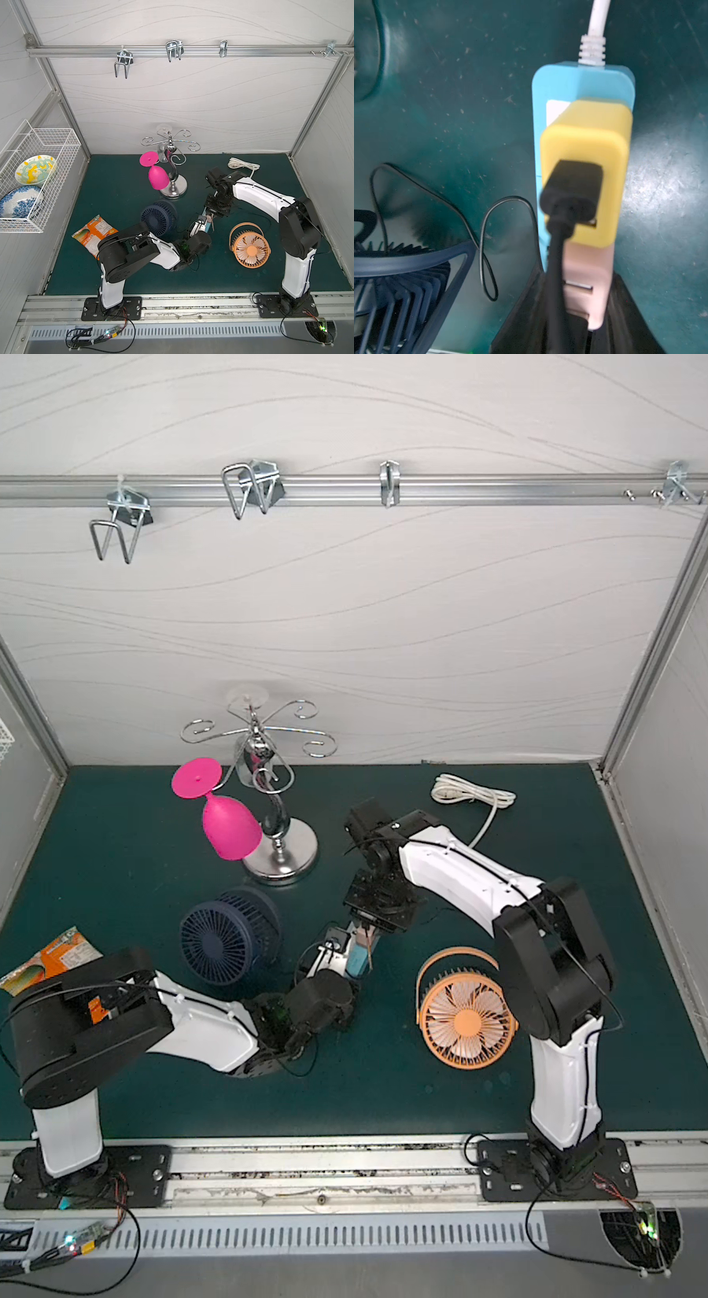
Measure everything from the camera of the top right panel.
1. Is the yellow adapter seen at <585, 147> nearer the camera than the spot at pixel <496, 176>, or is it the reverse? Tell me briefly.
The nearer one is the yellow adapter seen at <585, 147>.
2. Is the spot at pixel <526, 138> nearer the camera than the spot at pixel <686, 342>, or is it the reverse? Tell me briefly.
The nearer one is the spot at pixel <526, 138>.
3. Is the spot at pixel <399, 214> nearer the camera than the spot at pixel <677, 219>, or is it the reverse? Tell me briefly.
The nearer one is the spot at pixel <677, 219>.
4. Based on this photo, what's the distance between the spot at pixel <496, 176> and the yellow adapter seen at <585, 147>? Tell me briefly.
Approximately 12.5cm.
